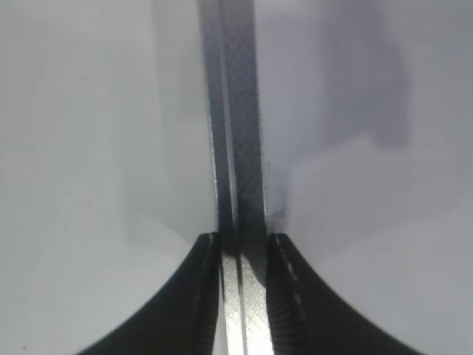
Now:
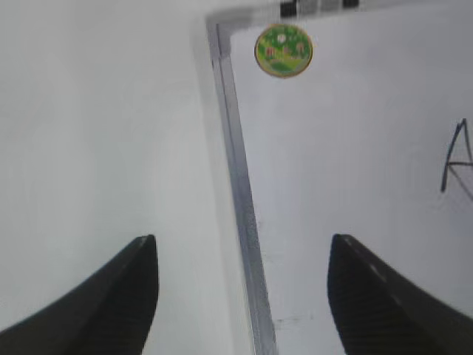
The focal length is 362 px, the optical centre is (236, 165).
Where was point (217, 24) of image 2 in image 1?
out of view
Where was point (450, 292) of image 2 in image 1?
out of view
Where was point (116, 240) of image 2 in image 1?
out of view
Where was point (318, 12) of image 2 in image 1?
out of view
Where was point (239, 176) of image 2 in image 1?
[228, 86]
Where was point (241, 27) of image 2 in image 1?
out of view
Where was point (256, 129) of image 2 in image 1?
out of view
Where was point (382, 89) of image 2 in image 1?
out of view
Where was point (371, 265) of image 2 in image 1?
on the gripper
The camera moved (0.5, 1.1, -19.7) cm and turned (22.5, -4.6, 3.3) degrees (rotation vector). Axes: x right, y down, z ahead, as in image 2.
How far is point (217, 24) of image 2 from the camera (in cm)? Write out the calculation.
Same point in image 1: out of view, so can't triangulate
Estimated depth ≈ 34.0 cm
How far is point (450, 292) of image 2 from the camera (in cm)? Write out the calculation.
Same point in image 1: out of view, so can't triangulate
Estimated depth ≈ 28.8 cm
